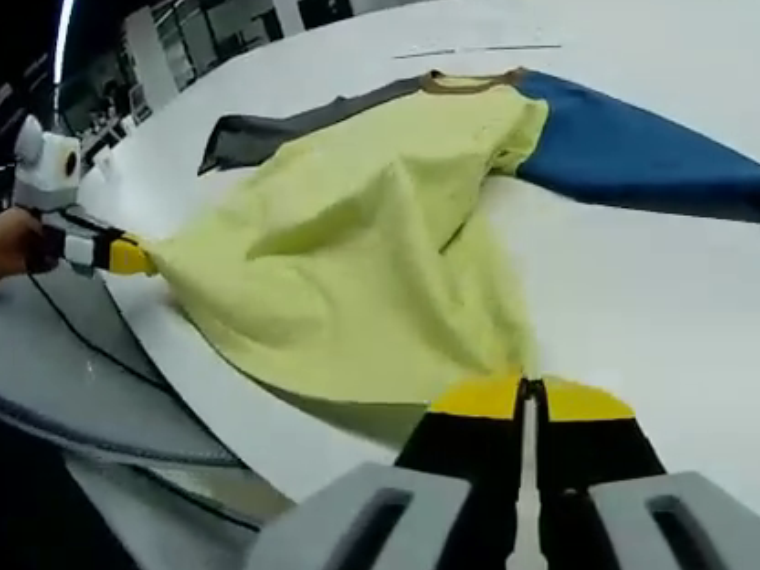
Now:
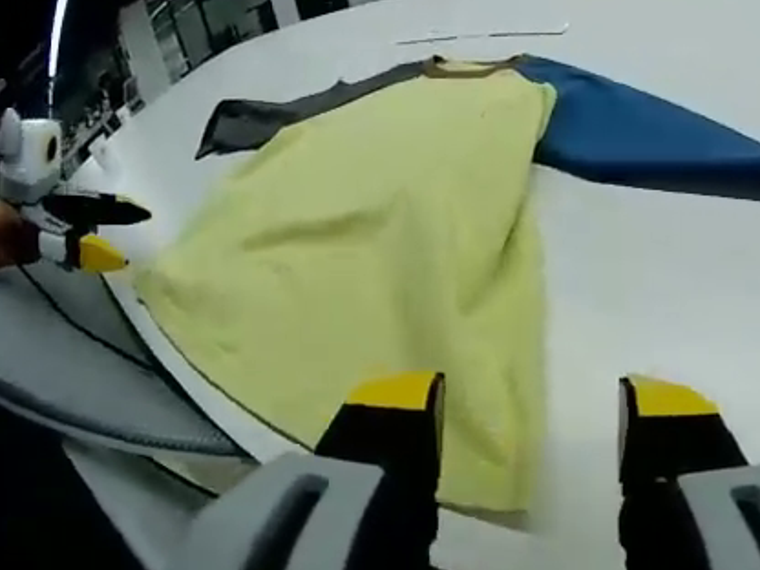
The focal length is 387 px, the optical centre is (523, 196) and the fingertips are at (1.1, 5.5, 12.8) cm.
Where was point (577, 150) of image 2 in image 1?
[568, 168]
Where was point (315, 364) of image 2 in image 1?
[311, 378]
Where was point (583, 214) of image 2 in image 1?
[571, 235]
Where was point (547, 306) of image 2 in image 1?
[529, 322]
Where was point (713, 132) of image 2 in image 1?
[705, 149]
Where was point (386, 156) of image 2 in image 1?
[381, 176]
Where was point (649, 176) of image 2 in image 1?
[639, 195]
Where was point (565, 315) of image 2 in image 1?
[548, 335]
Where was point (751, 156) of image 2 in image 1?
[742, 174]
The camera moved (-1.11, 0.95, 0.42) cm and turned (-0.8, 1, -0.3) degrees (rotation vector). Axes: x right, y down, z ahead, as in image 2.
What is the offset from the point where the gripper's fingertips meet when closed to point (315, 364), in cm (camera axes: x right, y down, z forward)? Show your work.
In image 1: (311, 378)
Lens distortion: too large to triangulate
Depth ~ 16.5 cm
Right of the camera ~ -10.8 cm
Down from the camera ~ 8.7 cm
Offset = (right, down, depth) - fingertips = (-10.8, 8.7, 16.5) - (1.1, 5.5, 12.8) = (-11.9, 3.2, 3.7) cm
Between the fingers? no
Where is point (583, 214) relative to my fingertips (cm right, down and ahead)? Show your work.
In image 1: (571, 235)
Lens distortion: small
Without the rotation = (571, 235) rotated by (0.8, -1, 0.3) degrees = (564, 230)
Shift in x = 564 - 583 = -19 px
Pixels from centre = 564 - 523 = 41 px
Depth = (focal length * move right - pixels from centre * move ahead) / shift = (387 * (-1.11) - 41 * 0.42) / (-19) = (-429.57 - 17.22) / (-19) = -446.79 / (-19) = 23.5 cm
Right of the camera = (x - centre x) * depth / focal length = (583 - 523) * 23.5 / 387 = 3.6 cm
Down from the camera = (y - centre y) * depth / focal length = (214 - 196) * 23.5 / 387 = 1.1 cm
Offset = (right, down, depth) - fingertips = (3.6, 1.1, 23.5) - (1.1, 5.5, 12.8) = (2.5, -4.4, 10.7) cm
Between the fingers? no
